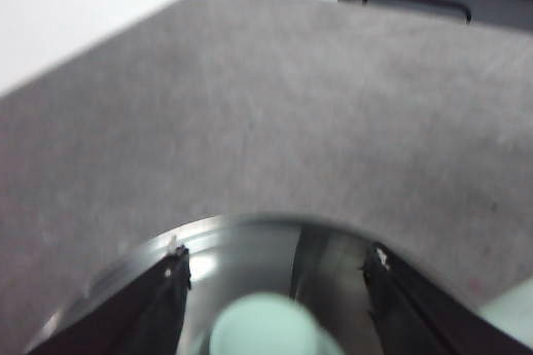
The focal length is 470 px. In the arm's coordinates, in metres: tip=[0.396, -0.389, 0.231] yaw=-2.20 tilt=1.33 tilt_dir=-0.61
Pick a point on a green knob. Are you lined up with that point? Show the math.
Green knob: pixel (263, 345)
Where the gripper would land if lowered straight down: (286, 288)
Gap right in the image ≈ -0.006 m
Gap up in the image ≈ -0.018 m
Image right, in the arm's axes = (cos(yaw), sin(yaw)) = (cos(-2.20), sin(-2.20)) = (-0.589, -0.808)
Image up, in the arm's axes = (-sin(yaw), cos(yaw)) = (0.808, -0.589)
Move = gap right · image right + gap up · image up = -0.006 · (-0.589, -0.808) + (-0.018) · (0.808, -0.589) = (-0.011, 0.015) m
Goal = tip + move = (0.396, -0.389) + (-0.011, 0.015) = (0.385, -0.374) m
Length of the move = √((-0.011)² + 0.015²) = 0.019 m
Lined up (within 0.02 m)? 0.019 < 0.02, so yes
